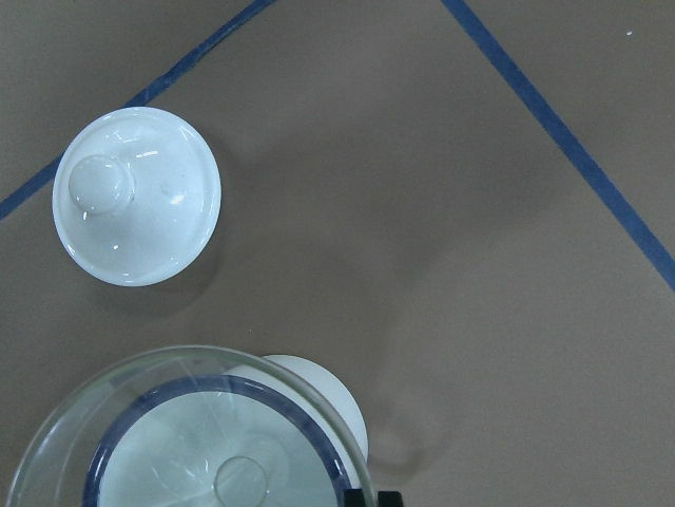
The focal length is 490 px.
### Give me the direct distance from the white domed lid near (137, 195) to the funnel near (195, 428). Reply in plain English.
The Euclidean distance from the white domed lid near (137, 195) to the funnel near (195, 428) measures 139 mm.

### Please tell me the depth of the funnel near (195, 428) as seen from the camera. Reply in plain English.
The distance between the lens and the funnel near (195, 428) is 193 mm.

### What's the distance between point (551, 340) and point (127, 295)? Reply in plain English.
A straight line from point (551, 340) to point (127, 295) would be 244 mm long.

